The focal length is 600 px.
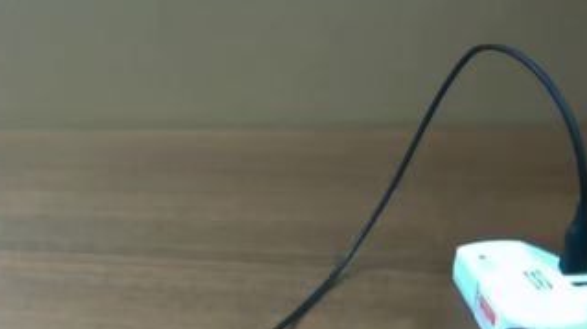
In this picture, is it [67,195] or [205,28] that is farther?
[205,28]

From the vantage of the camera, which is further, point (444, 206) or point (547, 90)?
point (547, 90)

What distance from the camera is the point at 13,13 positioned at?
58.6cm

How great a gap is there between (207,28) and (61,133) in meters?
0.203

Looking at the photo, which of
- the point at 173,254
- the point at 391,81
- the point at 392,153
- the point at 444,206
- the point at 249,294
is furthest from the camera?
the point at 391,81

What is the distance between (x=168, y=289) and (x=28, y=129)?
35.1 centimetres

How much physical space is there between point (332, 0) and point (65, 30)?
27.5cm

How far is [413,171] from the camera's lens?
0.545 meters

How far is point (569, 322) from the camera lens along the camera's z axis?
0.992ft

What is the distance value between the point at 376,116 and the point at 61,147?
329 millimetres

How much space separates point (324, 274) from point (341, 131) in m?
0.235

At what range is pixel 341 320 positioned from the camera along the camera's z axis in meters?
0.377

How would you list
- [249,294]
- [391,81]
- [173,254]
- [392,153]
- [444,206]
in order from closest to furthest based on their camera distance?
[249,294], [173,254], [444,206], [392,153], [391,81]

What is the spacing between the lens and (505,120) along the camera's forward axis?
24.75 inches

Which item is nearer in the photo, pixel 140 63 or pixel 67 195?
pixel 67 195

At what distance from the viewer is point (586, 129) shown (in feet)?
2.028

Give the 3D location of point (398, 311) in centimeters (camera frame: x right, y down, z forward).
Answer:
(6.3, 9.0, 38.5)

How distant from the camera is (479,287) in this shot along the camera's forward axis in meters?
0.341

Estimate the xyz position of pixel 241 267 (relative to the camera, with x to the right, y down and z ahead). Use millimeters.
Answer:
(-38, 72, 423)

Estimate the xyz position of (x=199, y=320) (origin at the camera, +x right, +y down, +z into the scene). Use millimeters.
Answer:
(-60, 98, 374)

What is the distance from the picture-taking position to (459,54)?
0.598 metres

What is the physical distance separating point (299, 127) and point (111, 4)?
0.758 ft

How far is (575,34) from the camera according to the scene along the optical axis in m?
0.587
